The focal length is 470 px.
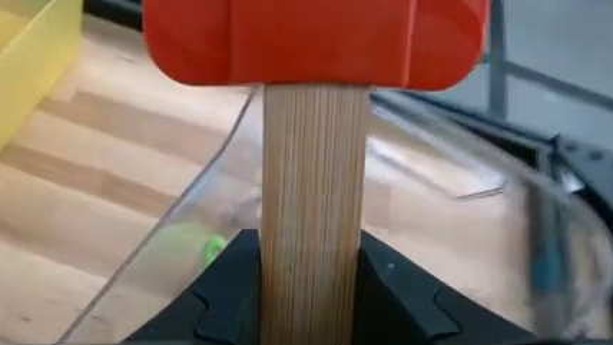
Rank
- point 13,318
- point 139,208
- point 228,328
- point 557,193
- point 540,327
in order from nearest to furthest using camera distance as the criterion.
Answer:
point 228,328 < point 13,318 < point 139,208 < point 540,327 < point 557,193

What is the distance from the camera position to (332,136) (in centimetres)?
8.6

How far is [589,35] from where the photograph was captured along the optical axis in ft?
7.479

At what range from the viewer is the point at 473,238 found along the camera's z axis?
12.93 inches

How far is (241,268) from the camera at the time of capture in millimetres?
82

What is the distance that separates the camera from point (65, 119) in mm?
288

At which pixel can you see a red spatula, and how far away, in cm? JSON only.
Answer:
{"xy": [315, 123], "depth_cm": 8.6}

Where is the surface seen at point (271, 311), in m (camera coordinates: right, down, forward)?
(-0.007, 0.026, 0.088)

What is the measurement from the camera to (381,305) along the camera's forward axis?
0.247 feet

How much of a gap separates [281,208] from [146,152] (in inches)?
9.04

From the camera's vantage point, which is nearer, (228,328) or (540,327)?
(228,328)

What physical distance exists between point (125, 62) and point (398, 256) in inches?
11.65

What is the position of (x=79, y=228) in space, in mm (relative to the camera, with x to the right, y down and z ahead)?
(-131, 32, 255)

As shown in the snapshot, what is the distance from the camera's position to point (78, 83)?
0.305 meters

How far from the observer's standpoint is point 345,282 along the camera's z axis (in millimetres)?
88

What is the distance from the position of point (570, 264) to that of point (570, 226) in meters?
0.029

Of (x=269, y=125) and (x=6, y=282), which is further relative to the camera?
(x=6, y=282)

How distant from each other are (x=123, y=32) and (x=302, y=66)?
1.008 ft
